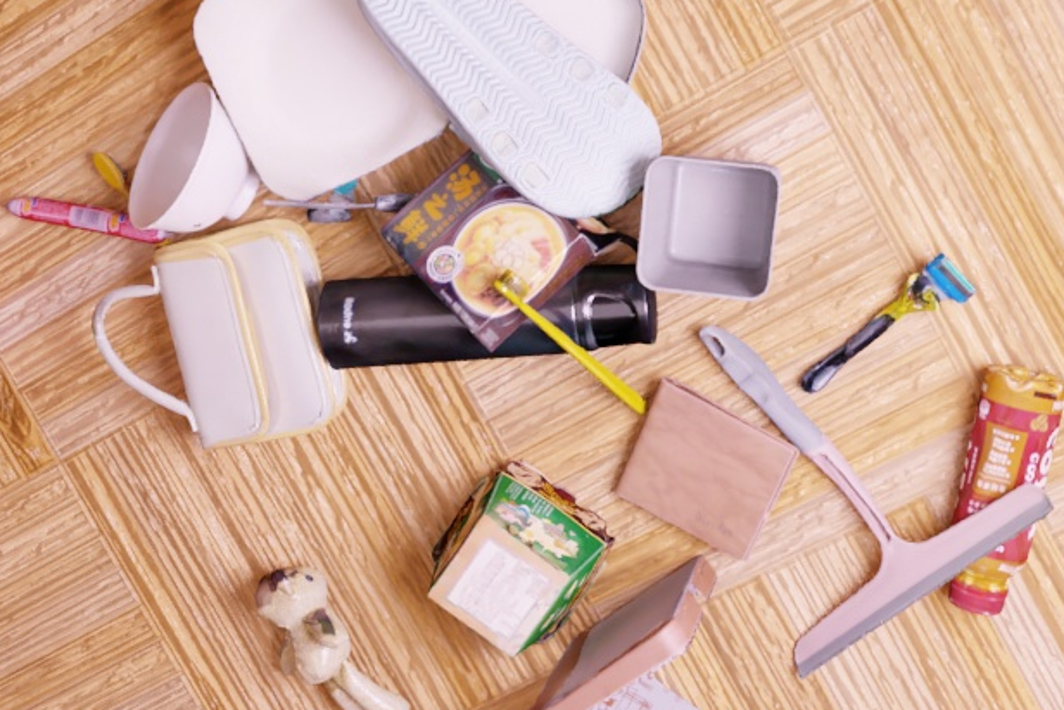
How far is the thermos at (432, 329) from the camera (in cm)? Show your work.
Opposite edges: (317, 325), (656, 304)
Actual size parallel to the image plane: about 25.0 cm
Apparent size = sqrt((656 - 317)^2 + (325 - 304)^2) = 340 px
Focal length: about 1580 px
Depth = focal length * actual size / apparent size = 1580 * 25.0 / 340 = 116.2 cm
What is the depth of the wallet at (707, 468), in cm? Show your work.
Opposite edges: (636, 433), (772, 508)
Actual size parallel to the image plane: about 11.4 cm
Apparent size = sqrt((772 - 636)^2 + (508 - 433)^2) = 155 px
Depth = focal length * actual size / apparent size = 1580 * 11.4 / 155 = 116.2 cm
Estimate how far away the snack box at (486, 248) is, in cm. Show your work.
Opposite edges: (441, 173), (553, 294)
Actual size parallel to the image plane: about 11.6 cm
Apparent size = sqrt((553 - 441)^2 + (294 - 173)^2) = 165 px
Depth = focal length * actual size / apparent size = 1580 * 11.6 / 165 = 111.1 cm
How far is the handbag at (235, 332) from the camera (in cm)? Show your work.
Opposite edges: (92, 334), (321, 277)
Actual size parallel to the image plane: about 17.8 cm
Apparent size = sqrt((321 - 92)^2 + (334 - 277)^2) = 236 px
Depth = focal length * actual size / apparent size = 1580 * 17.8 / 236 = 119.2 cm
